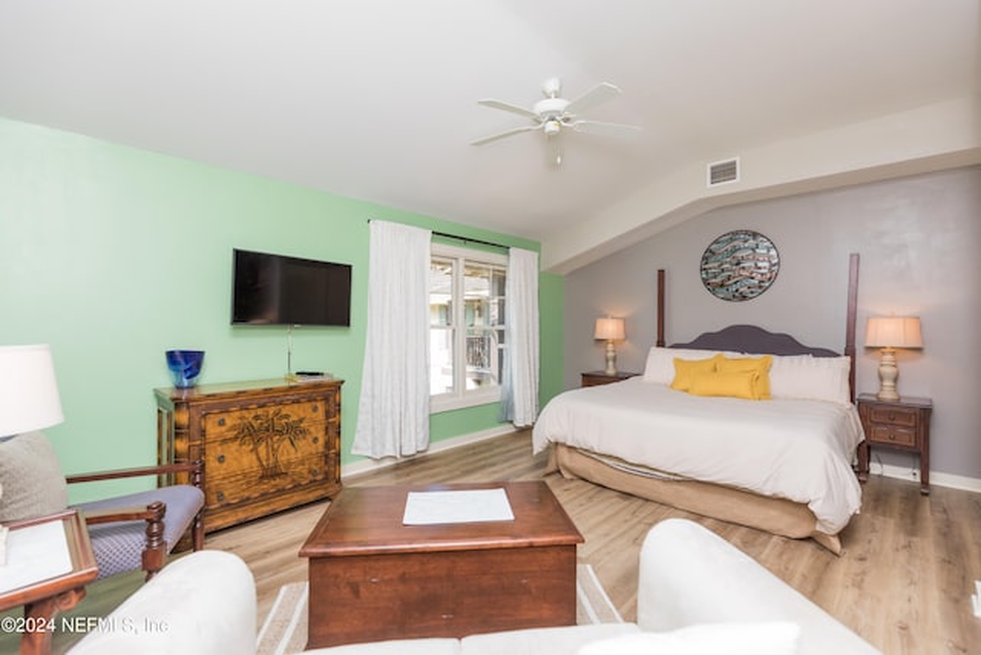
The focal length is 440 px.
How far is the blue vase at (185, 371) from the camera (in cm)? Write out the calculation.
Edges: (165, 356), (205, 356)
Actual size ≈ 24.7 cm
Size in the image = 205 - 165 = 40 px
Distance from the camera = focal length · actual size / size in the image = 440 · 24.7 / 40 = 271.7 cm
